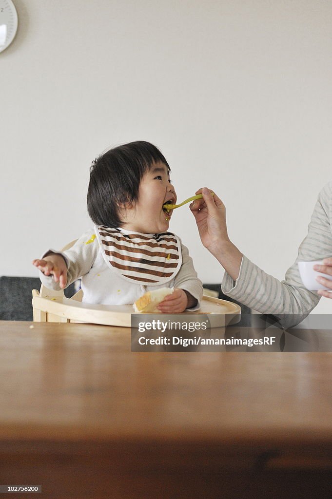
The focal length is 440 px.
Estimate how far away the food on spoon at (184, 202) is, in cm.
126.2
